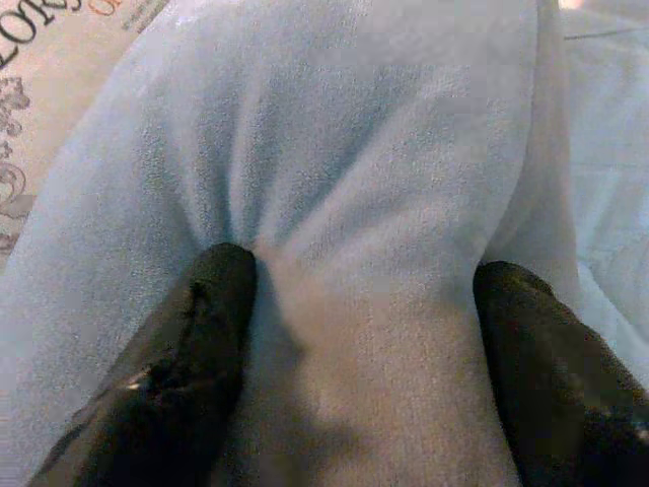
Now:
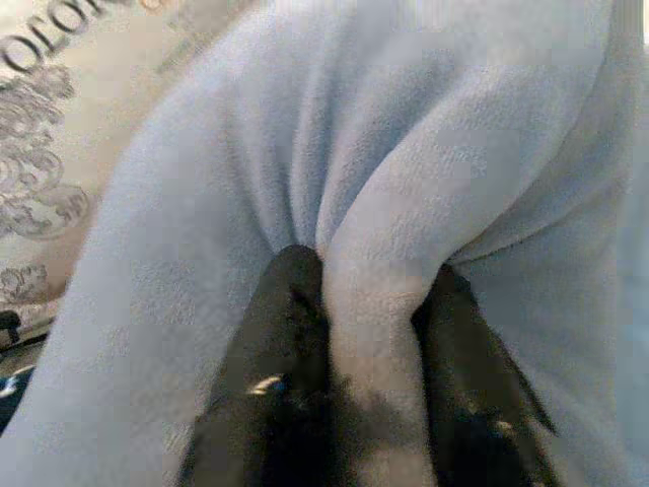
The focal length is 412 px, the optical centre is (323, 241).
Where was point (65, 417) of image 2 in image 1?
out of view
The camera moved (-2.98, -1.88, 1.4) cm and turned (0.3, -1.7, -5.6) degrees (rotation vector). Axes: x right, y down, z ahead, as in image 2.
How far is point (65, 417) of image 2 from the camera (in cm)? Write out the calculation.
Match in image 1: out of view, so can't triangulate
Estimated depth ≈ 8.2 cm
